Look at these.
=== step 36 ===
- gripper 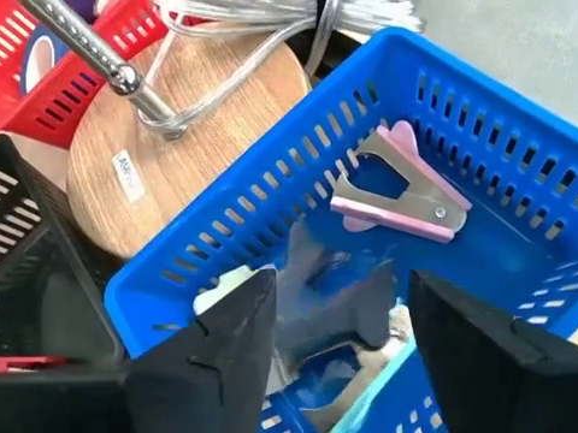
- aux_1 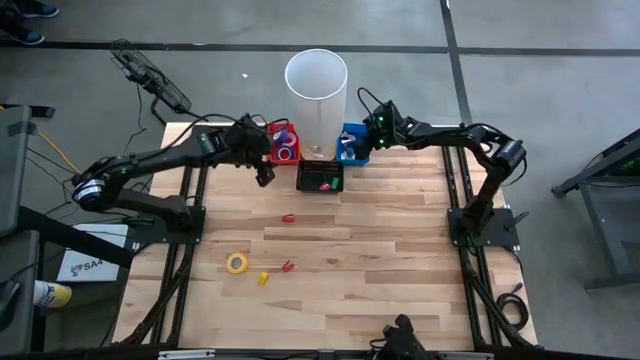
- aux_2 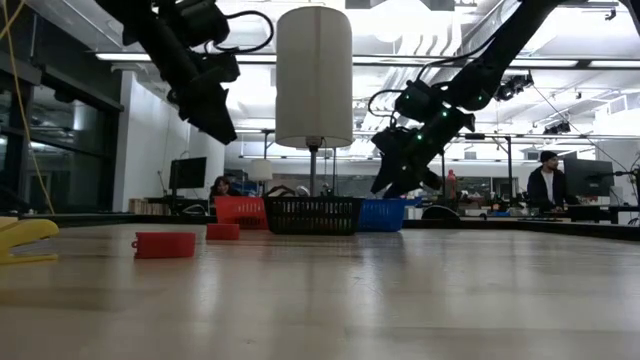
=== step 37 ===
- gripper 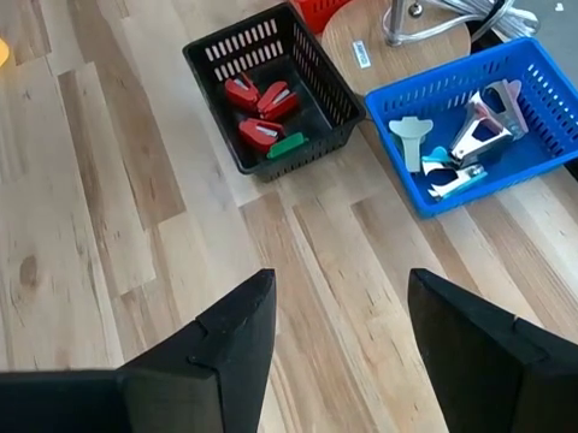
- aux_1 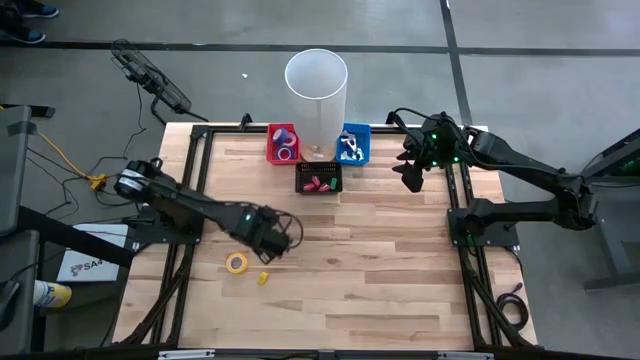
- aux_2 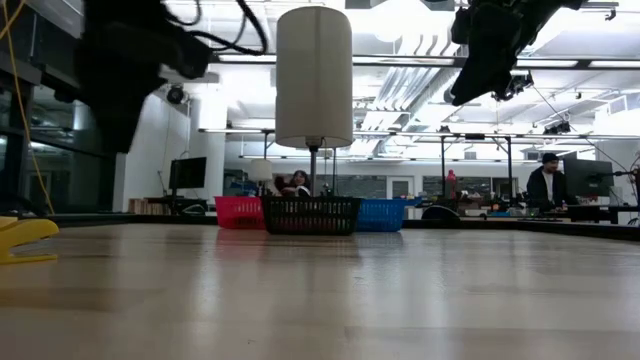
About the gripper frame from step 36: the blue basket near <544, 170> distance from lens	0.127 meters
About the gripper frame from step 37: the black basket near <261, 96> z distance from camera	0.388 meters
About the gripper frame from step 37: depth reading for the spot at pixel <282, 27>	0.379 meters
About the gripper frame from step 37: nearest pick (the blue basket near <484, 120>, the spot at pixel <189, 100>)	the blue basket near <484, 120>
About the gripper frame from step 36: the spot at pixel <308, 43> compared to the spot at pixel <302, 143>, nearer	the spot at pixel <302, 143>
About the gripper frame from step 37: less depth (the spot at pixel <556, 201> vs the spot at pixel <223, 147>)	the spot at pixel <556, 201>
